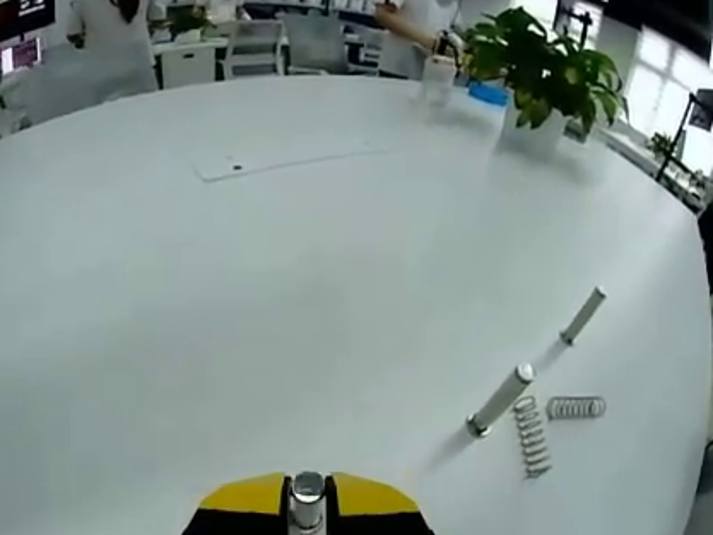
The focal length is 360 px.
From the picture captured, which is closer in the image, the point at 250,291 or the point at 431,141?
the point at 250,291

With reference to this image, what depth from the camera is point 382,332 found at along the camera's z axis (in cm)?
24.8

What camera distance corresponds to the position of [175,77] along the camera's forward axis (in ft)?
7.20

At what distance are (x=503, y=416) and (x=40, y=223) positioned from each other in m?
0.47

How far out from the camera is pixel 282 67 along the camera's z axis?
2.60 metres

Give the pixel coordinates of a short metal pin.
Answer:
[310, 489]

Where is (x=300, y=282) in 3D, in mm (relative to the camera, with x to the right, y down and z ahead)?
(-43, 12, 273)

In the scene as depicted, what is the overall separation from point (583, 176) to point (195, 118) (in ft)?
2.80

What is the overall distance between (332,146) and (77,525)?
20.52 inches

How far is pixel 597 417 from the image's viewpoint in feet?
0.71

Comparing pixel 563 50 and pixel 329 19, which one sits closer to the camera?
pixel 563 50

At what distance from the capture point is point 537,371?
9.58 inches

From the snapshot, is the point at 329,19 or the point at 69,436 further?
the point at 329,19

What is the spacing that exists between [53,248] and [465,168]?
0.56 metres

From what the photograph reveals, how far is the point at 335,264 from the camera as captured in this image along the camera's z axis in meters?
0.30

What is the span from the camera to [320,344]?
0.23 metres

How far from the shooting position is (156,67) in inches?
81.51

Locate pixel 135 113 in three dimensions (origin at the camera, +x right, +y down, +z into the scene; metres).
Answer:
(-0.435, -0.332, 0.596)
